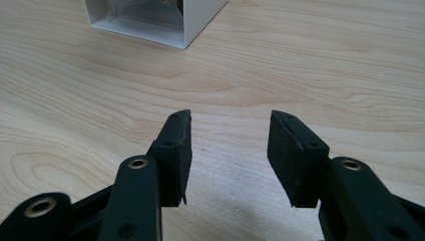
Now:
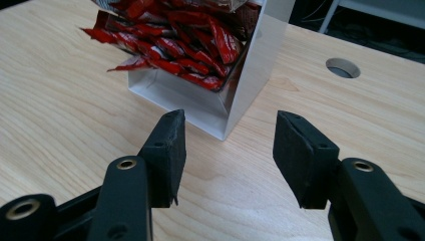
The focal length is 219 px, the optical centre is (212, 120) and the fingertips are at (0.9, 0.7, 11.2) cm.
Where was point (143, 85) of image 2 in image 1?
[106, 21]
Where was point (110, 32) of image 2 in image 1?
out of view
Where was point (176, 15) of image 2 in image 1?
out of view
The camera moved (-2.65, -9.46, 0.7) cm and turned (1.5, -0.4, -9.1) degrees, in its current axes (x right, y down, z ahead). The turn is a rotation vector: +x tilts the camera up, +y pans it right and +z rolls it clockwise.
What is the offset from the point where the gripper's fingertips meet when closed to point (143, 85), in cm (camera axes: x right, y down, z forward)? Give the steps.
Match in image 1: (106, 21)
Lens distortion: small
With the camera's turn undone = (106, 21) rotated by (-1.5, 0.4, 9.1) degrees = (125, 13)
Shift in y = 13 - 85 = -72 px
Pixels from centre = 13 - 120 = -107 px
Depth = (focal length * move down - pixels from centre * move ahead) / shift = (219 * (-9.46) - (-107) * 0.7) / (-72) = (-2071.74 - (-74.9)) / (-72) = -1996.84 / (-72) = 27.7 cm
Right of the camera = (x - centre x) * depth / focal length = (143 - 212) * 27.7 / 219 = -8.7 cm
Down from the camera = (y - centre y) * depth / focal length = (85 - 120) * 27.7 / 219 = -4.4 cm
Offset = (right, down, depth) - fingertips = (-8.7, -4.4, 27.7) - (0.9, 0.7, 11.2) = (-9.6, -5.1, 16.5) cm
If I closed now, would that point be between the fingertips? no
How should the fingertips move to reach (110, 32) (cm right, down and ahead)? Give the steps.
Match in image 1: out of view, so can't triangulate
Depth: about 17.6 cm
Right of the camera = (x - centre x) * depth / focal length = (110 - 212) * 17.6 / 219 = -8.2 cm
Down from the camera = (y - centre y) * depth / focal length = (32 - 120) * 17.6 / 219 = -7.1 cm
Offset = (right, down, depth) - fingertips = (-8.2, -7.1, 17.6) - (0.9, 0.7, 11.2) = (-9.1, -7.8, 6.4) cm
If I closed now, would that point be between the fingertips? no
